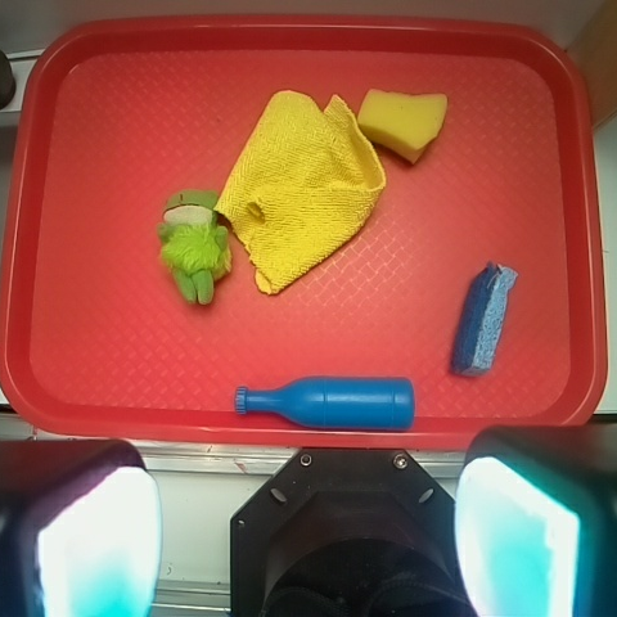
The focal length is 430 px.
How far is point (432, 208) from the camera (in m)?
0.302
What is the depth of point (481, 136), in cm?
30.8
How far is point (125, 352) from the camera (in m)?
0.299
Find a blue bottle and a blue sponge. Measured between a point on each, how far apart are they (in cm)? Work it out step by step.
Blue bottle: pixel (332, 404), depth ≈ 26.3 cm
Blue sponge: pixel (485, 318), depth ≈ 26.3 cm
Offset in the image plane ≈ 11.0 cm
Depth offset = 26.3 − 26.3 = 0.0 cm
Distance = √(offset in the image plane² + depth offset²) = √(11.0² + 0.0²) = 11.0 cm
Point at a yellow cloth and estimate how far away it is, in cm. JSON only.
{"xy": [305, 193], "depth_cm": 29.4}
